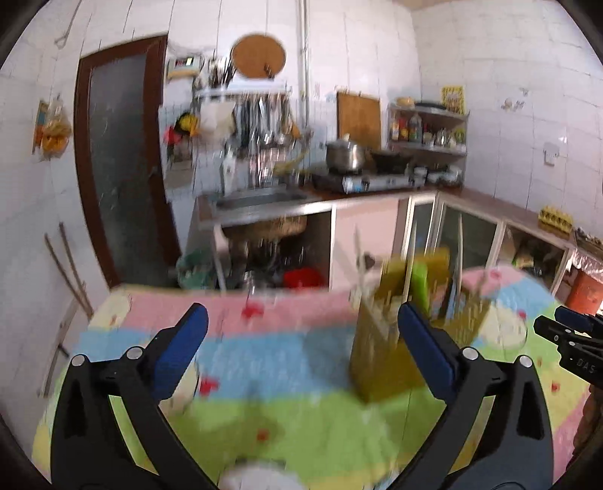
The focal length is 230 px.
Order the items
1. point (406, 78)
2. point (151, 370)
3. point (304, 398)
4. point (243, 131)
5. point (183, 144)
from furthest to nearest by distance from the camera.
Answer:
point (406, 78) → point (243, 131) → point (183, 144) → point (304, 398) → point (151, 370)

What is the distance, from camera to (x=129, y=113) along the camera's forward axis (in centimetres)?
95.2

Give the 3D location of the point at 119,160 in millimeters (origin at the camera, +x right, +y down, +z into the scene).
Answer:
(-1109, -484, 1036)

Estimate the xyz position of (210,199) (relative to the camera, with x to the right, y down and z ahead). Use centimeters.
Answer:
(-50.7, -22.4, 121.1)

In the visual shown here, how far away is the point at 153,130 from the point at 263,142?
694 mm

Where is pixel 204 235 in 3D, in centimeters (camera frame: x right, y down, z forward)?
(-63.9, -3.3, 144.9)

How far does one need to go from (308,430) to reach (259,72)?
64.22 inches

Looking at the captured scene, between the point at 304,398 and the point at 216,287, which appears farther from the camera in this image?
the point at 216,287

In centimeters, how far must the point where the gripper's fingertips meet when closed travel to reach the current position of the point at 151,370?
9.0

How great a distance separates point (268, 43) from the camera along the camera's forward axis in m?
1.106

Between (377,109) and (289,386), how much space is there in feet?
6.490

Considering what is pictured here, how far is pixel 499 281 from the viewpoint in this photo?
408 millimetres

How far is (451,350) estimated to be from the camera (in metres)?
0.066

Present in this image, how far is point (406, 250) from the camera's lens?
1.490 metres

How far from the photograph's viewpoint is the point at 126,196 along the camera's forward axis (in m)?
1.135

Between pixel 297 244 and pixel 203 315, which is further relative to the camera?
pixel 297 244

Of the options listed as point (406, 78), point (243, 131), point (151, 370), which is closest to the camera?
point (151, 370)

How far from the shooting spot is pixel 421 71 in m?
1.680

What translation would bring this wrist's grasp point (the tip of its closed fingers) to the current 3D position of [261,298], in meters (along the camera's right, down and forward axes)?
(-0.074, 0.074, 0.289)

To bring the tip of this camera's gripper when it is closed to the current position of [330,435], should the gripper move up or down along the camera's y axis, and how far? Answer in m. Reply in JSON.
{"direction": "down", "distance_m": 0.186}

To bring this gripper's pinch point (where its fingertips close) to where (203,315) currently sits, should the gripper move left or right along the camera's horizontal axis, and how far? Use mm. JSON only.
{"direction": "left", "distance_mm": 48}

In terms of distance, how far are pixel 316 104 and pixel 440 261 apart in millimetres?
1529

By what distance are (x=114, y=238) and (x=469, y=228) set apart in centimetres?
236.0

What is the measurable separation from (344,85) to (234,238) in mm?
1389

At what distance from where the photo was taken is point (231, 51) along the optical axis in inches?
41.06

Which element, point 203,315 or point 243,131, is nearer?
point 203,315

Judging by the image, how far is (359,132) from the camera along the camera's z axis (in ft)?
5.369
